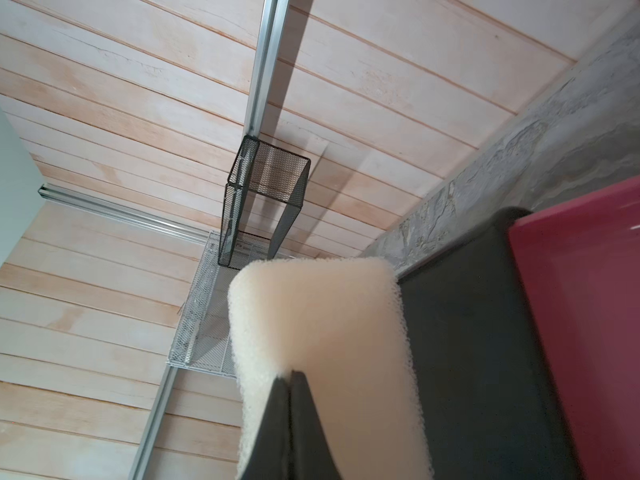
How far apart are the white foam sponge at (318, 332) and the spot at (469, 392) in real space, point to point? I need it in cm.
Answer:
12.6 cm
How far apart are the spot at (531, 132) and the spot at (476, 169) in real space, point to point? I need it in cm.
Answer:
8.7 cm
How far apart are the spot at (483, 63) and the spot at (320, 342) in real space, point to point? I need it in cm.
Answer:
46.8 cm
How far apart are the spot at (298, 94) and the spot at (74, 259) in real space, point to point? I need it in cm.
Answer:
75.9 cm
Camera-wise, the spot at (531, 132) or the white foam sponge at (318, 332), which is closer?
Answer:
the white foam sponge at (318, 332)
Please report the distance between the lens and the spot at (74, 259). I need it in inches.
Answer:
27.3 in
